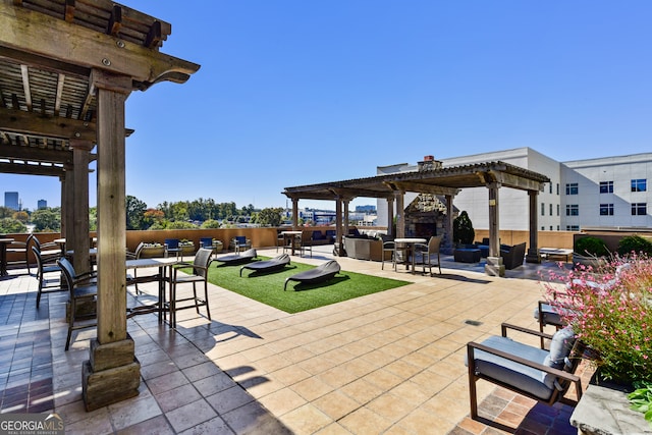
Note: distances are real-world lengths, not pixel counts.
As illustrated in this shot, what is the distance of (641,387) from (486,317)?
319 cm

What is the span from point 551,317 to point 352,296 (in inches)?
126

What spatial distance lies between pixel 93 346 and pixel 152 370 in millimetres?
679

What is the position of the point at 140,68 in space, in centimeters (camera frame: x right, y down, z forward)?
(-166, -133, 263)

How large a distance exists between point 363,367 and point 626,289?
7.16 feet

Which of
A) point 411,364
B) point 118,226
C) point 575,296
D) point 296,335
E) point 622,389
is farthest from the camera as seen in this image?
point 296,335

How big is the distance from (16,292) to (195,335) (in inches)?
206

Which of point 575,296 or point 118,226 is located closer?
point 575,296

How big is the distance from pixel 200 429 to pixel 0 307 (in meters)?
5.71

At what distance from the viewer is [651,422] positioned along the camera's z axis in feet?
4.27

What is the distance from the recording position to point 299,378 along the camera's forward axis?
278cm

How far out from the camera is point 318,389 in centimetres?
259

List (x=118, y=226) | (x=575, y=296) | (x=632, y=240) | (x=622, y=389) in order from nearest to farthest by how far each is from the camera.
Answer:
1. (x=622, y=389)
2. (x=575, y=296)
3. (x=118, y=226)
4. (x=632, y=240)

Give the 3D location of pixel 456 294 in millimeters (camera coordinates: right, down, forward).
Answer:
(2631, 1556, 5926)

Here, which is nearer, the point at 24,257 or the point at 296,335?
the point at 296,335

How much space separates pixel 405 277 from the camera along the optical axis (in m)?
7.76

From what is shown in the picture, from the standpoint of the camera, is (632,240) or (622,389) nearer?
(622,389)

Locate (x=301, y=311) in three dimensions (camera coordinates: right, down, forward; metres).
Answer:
(-0.41, 1.55, 4.88)

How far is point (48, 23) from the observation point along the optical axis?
220 cm

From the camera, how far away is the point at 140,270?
9.23m

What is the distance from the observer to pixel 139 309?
13.2 ft

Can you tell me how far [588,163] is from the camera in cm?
2483

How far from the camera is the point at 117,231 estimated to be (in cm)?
253
